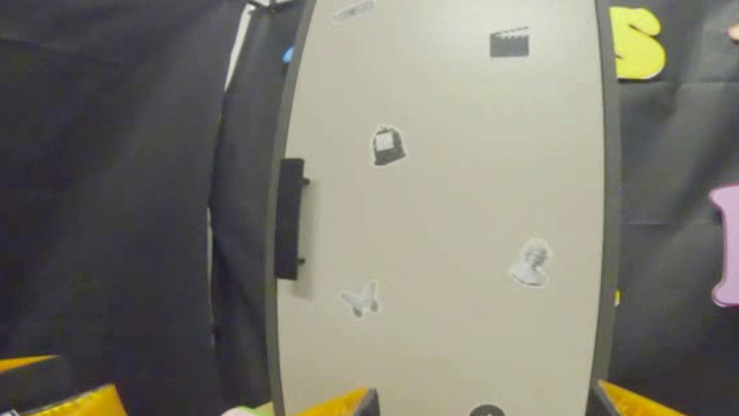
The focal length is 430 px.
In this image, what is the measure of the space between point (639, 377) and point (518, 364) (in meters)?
0.58

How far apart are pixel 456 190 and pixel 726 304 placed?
70.0cm

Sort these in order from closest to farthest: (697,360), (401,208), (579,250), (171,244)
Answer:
(579,250)
(401,208)
(697,360)
(171,244)

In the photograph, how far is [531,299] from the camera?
14.71 inches

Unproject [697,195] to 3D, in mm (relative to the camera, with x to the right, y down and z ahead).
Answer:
(663, -40, 674)

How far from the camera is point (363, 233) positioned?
1.494ft

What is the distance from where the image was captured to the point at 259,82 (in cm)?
119.0

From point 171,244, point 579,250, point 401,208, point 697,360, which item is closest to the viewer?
point 579,250

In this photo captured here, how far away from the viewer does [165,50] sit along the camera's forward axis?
1.06m

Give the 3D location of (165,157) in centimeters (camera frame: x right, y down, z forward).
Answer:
(-57.7, -16.1, 107.4)

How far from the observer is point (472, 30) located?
0.42m

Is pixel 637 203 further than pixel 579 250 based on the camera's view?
Yes

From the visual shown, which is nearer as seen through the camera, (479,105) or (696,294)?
(479,105)

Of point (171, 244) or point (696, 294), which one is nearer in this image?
point (696, 294)

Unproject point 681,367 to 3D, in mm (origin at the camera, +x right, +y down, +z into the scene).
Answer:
(640, 389, 649)

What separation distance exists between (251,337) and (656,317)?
1.04 meters

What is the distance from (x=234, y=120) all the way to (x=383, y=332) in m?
0.98

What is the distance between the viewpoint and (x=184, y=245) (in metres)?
1.12

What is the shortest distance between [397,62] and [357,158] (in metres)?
0.13

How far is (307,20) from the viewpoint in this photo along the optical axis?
529 mm

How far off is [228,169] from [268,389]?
28.10 inches

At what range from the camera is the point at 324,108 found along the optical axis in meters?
0.49

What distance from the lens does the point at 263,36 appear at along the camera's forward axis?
3.994ft
